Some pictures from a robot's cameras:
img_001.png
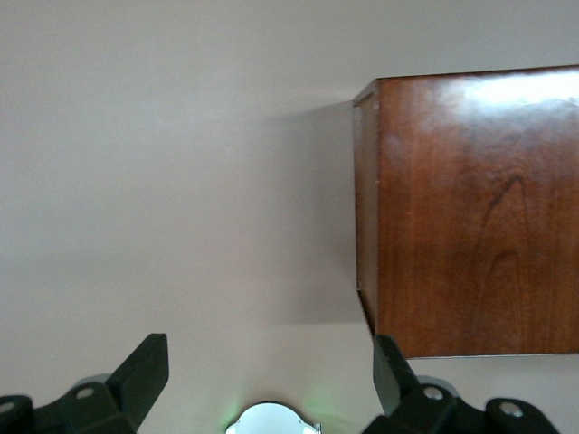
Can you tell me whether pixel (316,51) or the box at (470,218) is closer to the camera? box at (470,218)
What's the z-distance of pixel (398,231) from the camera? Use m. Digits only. 0.416
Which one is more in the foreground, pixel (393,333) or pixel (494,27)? pixel (393,333)
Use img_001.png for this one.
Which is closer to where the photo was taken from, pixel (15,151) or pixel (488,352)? pixel (488,352)
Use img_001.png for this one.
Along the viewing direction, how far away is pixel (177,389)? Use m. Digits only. 0.724
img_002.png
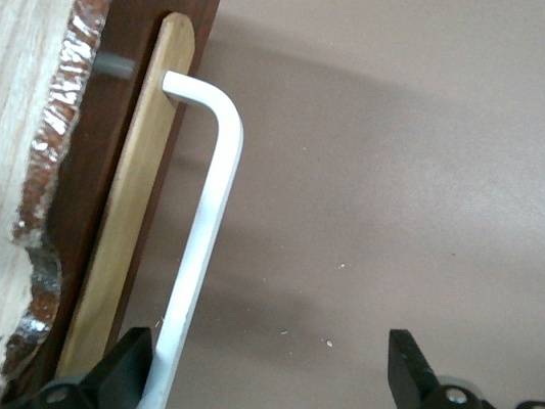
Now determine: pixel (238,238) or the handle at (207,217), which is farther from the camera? pixel (238,238)
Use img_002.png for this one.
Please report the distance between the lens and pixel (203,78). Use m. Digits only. 0.293
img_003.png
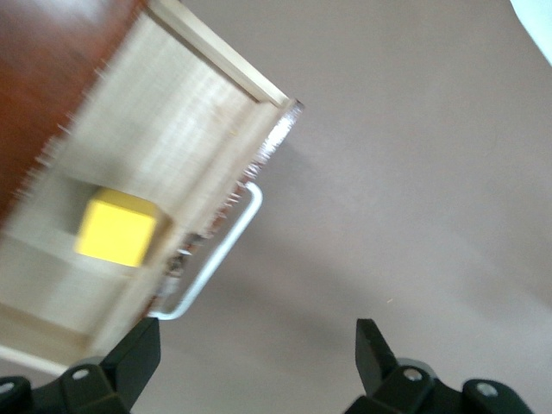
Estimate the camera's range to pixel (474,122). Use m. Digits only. 0.548
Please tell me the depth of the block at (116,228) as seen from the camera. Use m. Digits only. 0.317
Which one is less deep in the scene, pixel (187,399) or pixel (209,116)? pixel (209,116)
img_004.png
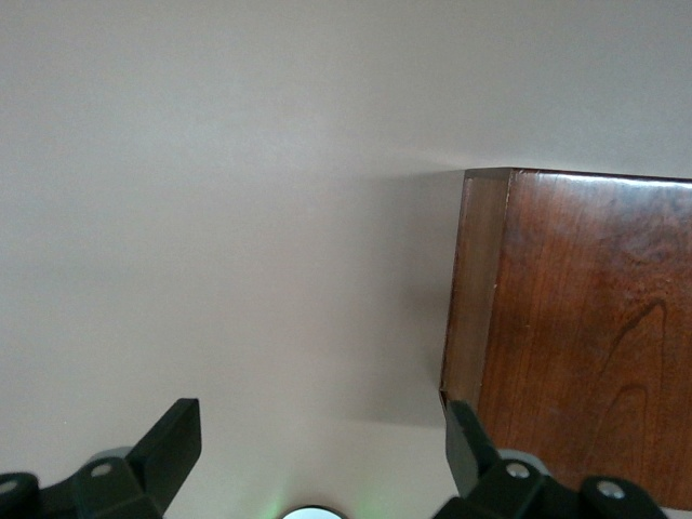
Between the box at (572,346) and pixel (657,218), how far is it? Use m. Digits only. 0.143
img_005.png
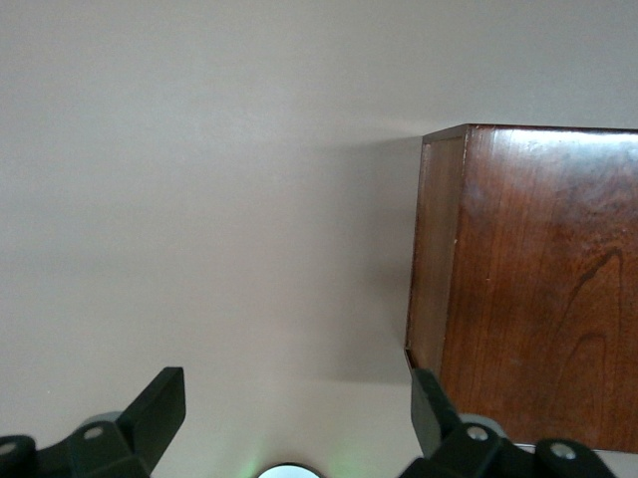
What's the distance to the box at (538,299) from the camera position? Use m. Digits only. 0.394
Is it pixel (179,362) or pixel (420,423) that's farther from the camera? pixel (179,362)
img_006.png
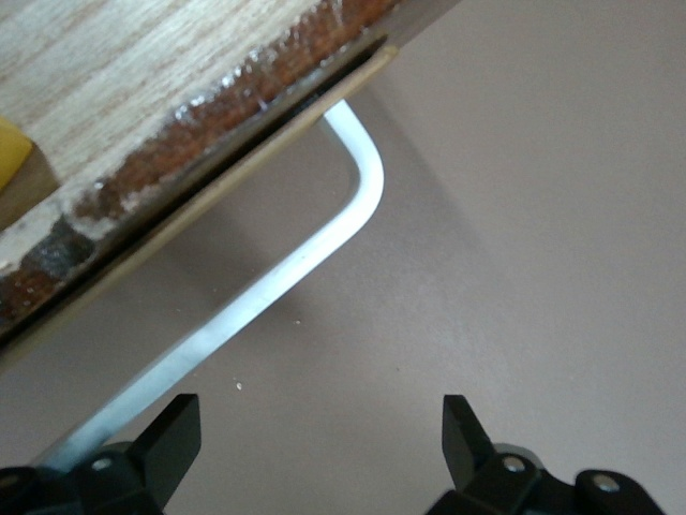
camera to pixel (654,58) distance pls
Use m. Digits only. 0.302
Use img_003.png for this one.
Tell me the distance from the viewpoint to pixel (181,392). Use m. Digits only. 0.530
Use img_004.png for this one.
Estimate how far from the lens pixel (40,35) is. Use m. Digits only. 0.594
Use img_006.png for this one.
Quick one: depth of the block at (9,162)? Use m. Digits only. 0.183
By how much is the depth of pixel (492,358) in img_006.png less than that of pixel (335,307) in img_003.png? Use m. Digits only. 0.269
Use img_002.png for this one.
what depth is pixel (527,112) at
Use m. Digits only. 0.262
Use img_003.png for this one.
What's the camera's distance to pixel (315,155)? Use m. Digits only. 0.492
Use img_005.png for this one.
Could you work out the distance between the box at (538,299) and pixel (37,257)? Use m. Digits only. 0.743
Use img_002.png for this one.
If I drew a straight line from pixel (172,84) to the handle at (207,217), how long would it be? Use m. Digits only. 0.048
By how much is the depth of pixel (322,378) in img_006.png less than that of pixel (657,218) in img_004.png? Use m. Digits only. 0.111
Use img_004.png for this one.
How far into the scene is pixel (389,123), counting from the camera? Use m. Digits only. 0.588
